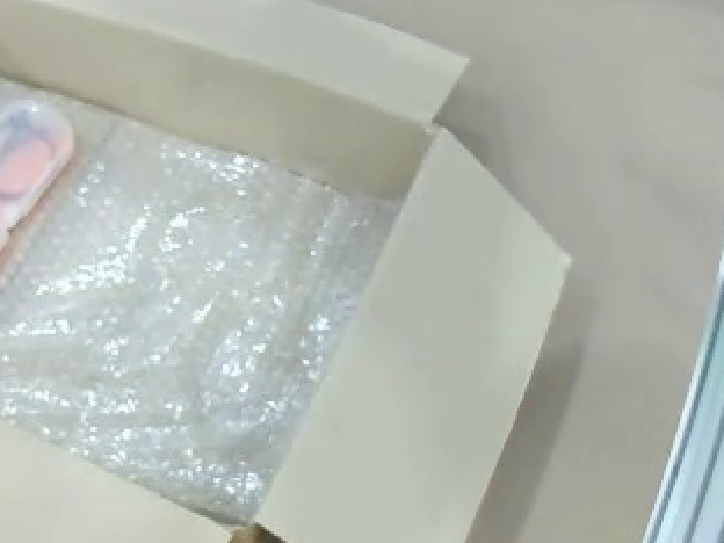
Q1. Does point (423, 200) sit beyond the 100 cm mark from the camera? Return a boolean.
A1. False

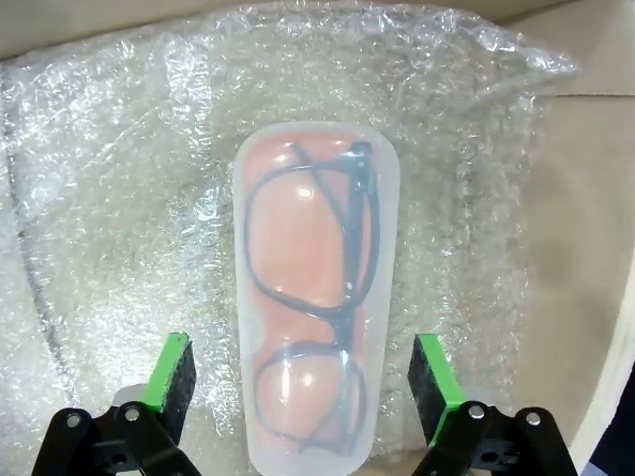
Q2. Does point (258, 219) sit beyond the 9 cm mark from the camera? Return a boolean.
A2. True

